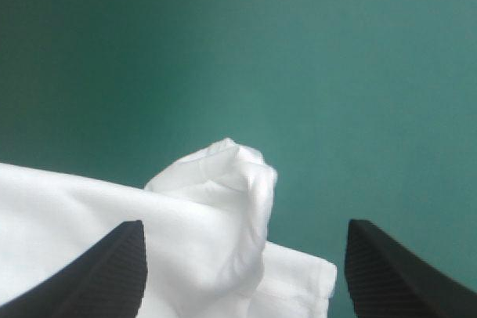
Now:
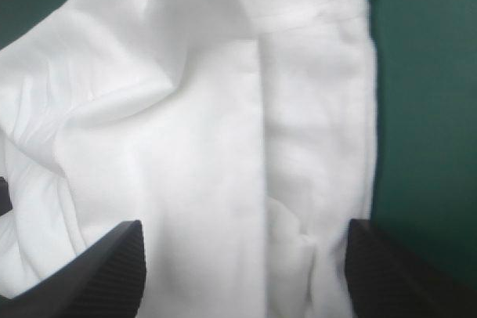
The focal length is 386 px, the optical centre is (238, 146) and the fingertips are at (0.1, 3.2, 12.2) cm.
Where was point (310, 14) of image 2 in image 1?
[291, 293]
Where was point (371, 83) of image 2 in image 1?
out of view
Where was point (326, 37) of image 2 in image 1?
[297, 314]
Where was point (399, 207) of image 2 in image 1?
out of view
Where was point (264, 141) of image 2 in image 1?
out of view
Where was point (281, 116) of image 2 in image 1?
out of view
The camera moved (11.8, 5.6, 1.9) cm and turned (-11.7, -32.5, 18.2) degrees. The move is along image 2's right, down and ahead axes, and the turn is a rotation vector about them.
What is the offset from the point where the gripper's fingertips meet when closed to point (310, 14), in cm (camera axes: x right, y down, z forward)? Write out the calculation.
Match in image 1: (291, 293)
Lens distortion: small
With the camera's turn undone = (291, 293) rotated by (11.7, 32.5, -18.2) degrees = (598, 169)
Shift in x = 598 - 310 = 288 px
Pixels from centre = 598 - 238 = 360 px
Depth = (focal length * move right - pixels from centre * move ahead) / shift = (386 * 11.8 - 360 * 1.9) / 288 = (4554.8 - 684) / 288 = 3870.8 / 288 = 13.4 cm
Right of the camera = (x - centre x) * depth / focal length = (310 - 238) * 13.4 / 386 = 2.5 cm
Down from the camera = (y - centre y) * depth / focal length = (14 - 146) * 13.4 / 386 = -4.6 cm
Offset = (right, down, depth) - fingertips = (2.5, -4.6, 13.4) - (0.1, 3.2, 12.2) = (2.4, -7.8, 1.2) cm
Between the fingers? no
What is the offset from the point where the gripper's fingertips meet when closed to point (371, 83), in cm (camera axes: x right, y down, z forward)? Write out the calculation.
Match in image 1: out of view, so can't triangulate
Estimated depth ~ 12.5 cm
Right of the camera = (x - centre x) * depth / focal length = (371 - 238) * 12.5 / 386 = 4.3 cm
Down from the camera = (y - centre y) * depth / focal length = (83 - 146) * 12.5 / 386 = -2.0 cm
Offset = (right, down, depth) - fingertips = (4.3, -2.0, 12.5) - (0.1, 3.2, 12.2) = (4.2, -5.2, 0.3) cm
Between the fingers? no
